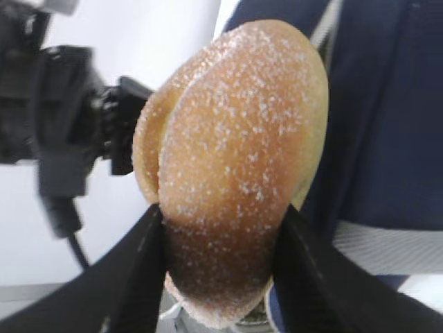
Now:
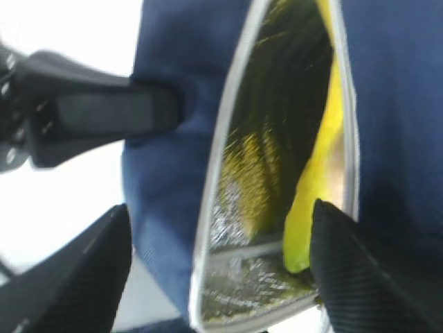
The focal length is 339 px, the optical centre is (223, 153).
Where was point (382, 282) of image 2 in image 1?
on the gripper
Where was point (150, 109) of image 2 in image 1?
hidden
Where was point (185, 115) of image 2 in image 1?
hidden
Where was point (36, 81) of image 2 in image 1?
[124, 103]
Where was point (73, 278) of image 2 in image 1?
on the gripper
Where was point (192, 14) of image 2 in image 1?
hidden
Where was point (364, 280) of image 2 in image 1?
on the gripper
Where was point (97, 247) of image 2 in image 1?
on the gripper
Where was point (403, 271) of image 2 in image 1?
on the gripper
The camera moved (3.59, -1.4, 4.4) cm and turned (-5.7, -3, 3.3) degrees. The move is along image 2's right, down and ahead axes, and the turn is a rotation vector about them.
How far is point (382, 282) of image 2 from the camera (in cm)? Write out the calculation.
Match in image 1: it moves with the camera, so can't triangulate
Depth by eye ≈ 7.3 cm
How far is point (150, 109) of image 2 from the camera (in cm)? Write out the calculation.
Match in image 1: hidden, so can't triangulate
Depth by eye ≈ 18.3 cm
